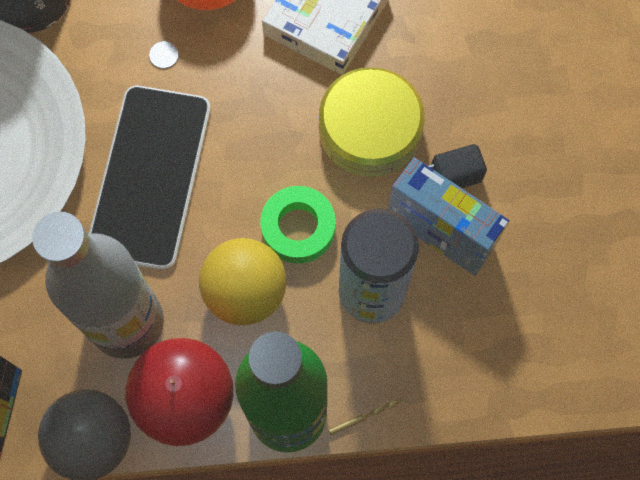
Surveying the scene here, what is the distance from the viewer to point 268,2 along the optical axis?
3.107 feet

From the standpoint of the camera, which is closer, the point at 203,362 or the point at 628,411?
the point at 203,362

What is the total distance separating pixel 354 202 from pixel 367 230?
0.489ft

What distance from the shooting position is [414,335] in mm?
863

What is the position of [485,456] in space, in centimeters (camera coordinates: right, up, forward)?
(21.9, -28.6, 145.8)

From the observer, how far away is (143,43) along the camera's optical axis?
3.072ft

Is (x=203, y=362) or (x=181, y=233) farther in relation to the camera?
(x=181, y=233)

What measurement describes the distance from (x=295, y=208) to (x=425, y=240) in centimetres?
10.8

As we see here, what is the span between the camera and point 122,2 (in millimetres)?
948

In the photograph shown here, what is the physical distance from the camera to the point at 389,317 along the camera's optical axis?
2.810ft

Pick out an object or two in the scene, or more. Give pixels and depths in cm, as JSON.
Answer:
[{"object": "coin", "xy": [164, 55], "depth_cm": 93.1}]

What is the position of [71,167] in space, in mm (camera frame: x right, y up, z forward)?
(-199, 58, 882)

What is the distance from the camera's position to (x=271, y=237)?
2.844 feet

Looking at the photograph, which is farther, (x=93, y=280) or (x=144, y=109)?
(x=144, y=109)

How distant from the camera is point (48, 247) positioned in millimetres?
644

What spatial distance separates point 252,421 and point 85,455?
0.143 meters

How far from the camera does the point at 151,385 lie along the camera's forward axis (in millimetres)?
781

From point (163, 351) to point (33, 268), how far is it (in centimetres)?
15.5
